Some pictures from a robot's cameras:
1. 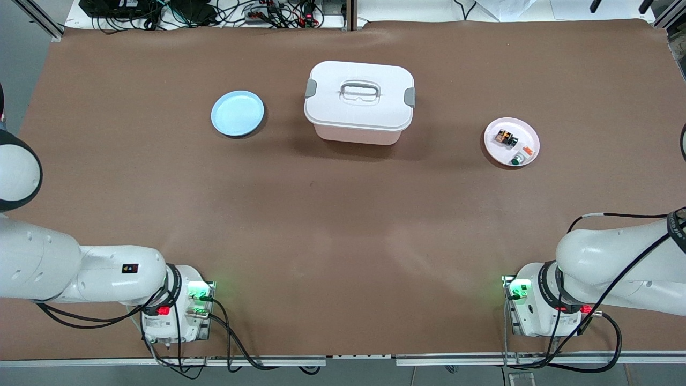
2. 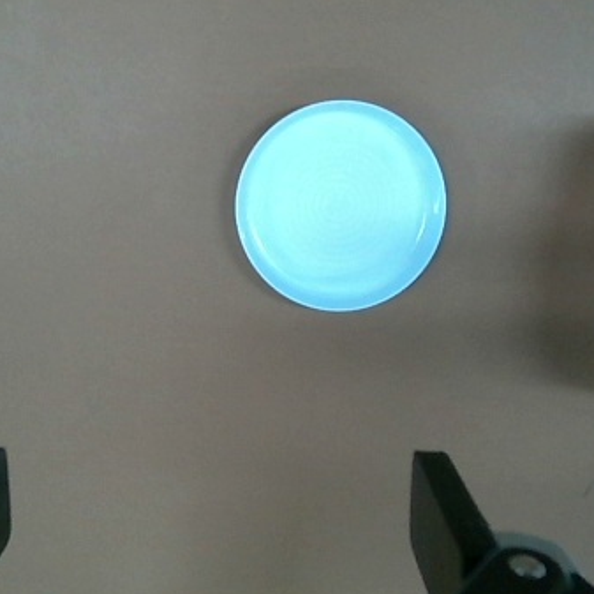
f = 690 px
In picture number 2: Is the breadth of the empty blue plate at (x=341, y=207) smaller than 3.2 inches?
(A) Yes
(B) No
B
